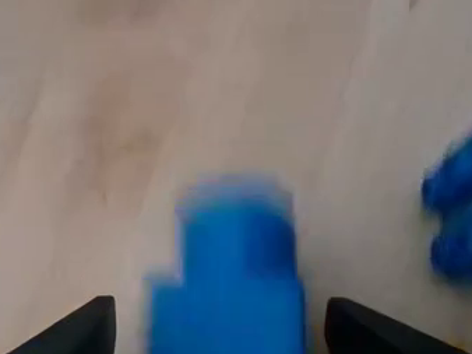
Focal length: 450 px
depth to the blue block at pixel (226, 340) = 9 centimeters
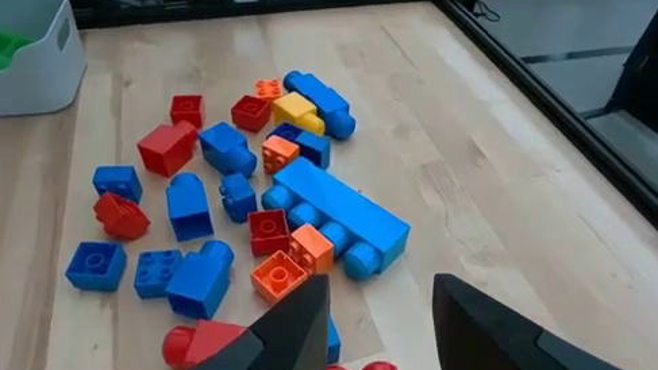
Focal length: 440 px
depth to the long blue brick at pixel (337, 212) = 37 centimeters
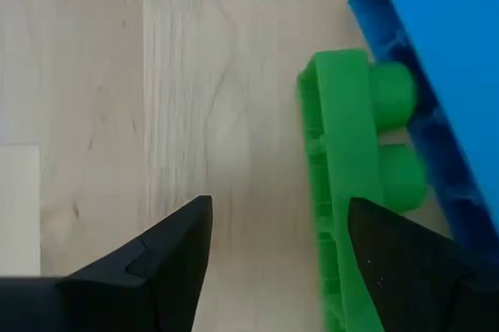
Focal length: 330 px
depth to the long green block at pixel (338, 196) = 11 centimeters
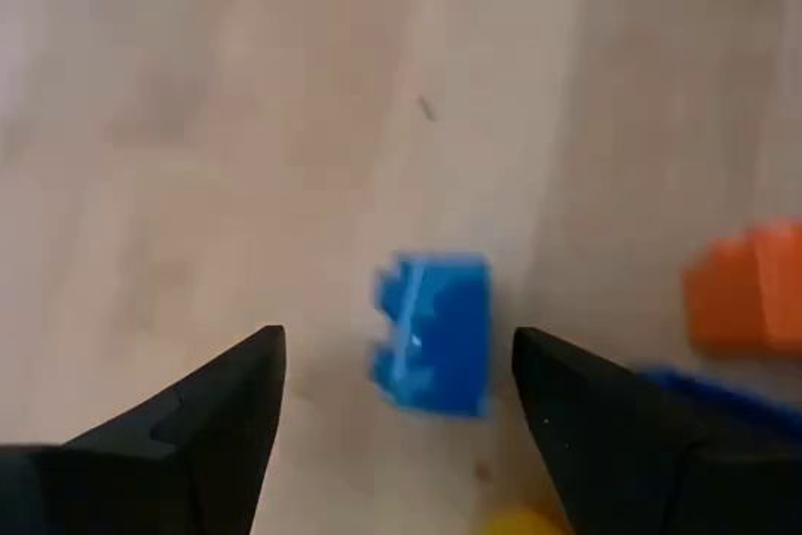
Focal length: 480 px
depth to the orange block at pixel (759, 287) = 9 centimeters
